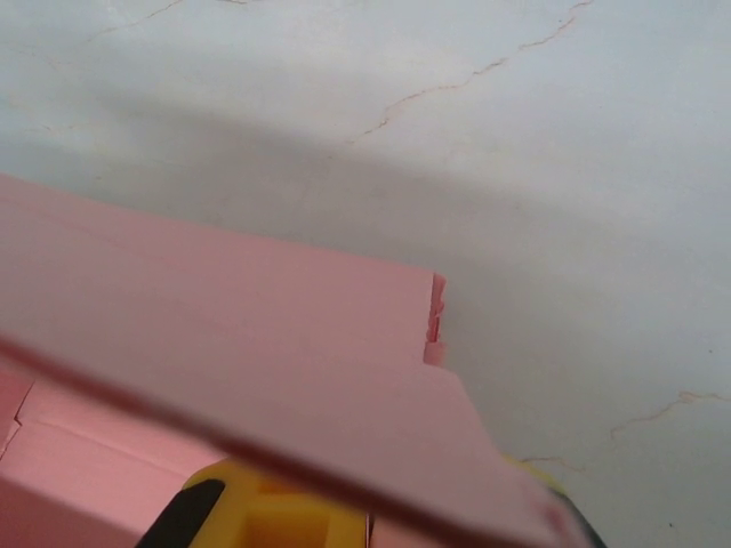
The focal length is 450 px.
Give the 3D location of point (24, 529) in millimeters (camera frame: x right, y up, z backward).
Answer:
(-113, -85, -149)

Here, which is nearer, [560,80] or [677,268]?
[677,268]

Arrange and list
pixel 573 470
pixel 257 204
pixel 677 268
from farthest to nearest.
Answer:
pixel 257 204 → pixel 677 268 → pixel 573 470

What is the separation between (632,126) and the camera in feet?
0.64

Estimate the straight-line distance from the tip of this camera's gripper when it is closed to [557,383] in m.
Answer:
0.09

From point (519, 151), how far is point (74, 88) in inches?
9.51

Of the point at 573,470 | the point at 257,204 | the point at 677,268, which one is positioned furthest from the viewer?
the point at 257,204

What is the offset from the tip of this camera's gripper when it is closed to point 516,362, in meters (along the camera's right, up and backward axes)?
(0.055, 0.001, -0.070)

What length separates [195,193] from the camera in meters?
0.21

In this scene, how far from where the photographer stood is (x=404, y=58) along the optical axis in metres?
0.23

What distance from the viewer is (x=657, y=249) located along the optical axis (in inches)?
6.80

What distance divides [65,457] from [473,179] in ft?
0.61

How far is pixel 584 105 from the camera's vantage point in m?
0.20

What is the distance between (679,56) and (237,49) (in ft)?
0.72

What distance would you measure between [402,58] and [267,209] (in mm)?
105

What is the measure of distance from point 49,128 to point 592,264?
0.28m

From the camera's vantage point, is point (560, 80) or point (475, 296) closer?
point (475, 296)

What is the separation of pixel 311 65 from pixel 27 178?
0.16 meters

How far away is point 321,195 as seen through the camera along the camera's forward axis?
202 millimetres

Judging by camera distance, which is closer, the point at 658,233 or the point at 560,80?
the point at 658,233

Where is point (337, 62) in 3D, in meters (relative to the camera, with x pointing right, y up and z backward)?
(-0.013, 0.110, -0.231)

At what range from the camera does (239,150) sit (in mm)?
217

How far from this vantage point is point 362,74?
22.6 centimetres

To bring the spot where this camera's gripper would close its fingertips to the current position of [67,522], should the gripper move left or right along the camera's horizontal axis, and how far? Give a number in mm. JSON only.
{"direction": "left", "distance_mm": 100}

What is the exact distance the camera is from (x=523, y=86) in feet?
0.69

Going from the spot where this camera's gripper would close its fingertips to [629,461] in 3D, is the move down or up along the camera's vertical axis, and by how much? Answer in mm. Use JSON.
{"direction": "down", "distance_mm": 28}

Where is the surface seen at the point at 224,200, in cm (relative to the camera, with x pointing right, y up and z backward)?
(-6.4, 3.4, -20.7)
